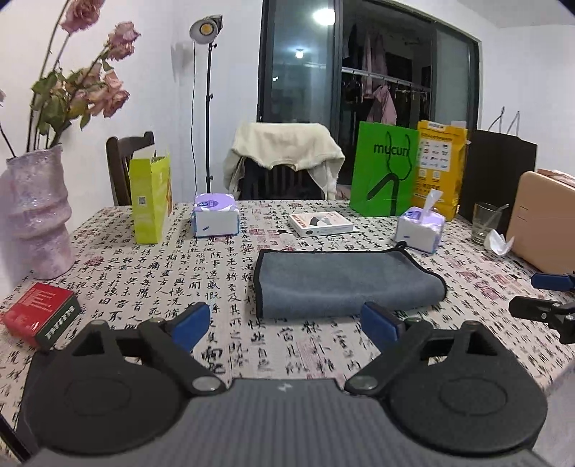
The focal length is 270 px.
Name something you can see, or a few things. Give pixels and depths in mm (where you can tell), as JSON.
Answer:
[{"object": "glass", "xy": [485, 223]}, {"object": "vase", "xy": [36, 216]}, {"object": "flat white box", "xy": [320, 223], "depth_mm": 603}, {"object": "yellow bag", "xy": [440, 165], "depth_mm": 696}, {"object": "calligraphy-print tablecloth", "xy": [223, 273], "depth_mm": 435}, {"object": "grey towel", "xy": [341, 282], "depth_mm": 387}]

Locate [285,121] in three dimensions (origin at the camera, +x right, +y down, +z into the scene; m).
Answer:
(0.002, -0.952, 2.031)

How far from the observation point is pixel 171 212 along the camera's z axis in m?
0.699

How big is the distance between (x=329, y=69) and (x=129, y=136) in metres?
1.698

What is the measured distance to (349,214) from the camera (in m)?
0.742

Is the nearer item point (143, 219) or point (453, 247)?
point (143, 219)

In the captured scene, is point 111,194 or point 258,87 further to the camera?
point 258,87

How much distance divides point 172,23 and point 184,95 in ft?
1.737

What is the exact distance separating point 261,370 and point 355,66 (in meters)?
3.503

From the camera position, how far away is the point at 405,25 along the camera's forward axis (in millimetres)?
2161

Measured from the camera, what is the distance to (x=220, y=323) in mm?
323

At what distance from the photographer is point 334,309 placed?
34.1 centimetres

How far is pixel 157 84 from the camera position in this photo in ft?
3.783

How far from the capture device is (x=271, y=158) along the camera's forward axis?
4.723 ft

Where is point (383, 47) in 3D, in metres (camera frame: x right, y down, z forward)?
(1.291, -2.524, 2.698)

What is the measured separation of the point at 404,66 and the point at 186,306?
402.5 centimetres

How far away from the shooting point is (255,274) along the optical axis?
0.402 meters

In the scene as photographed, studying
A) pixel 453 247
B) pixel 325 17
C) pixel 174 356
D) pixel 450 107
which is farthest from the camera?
pixel 450 107
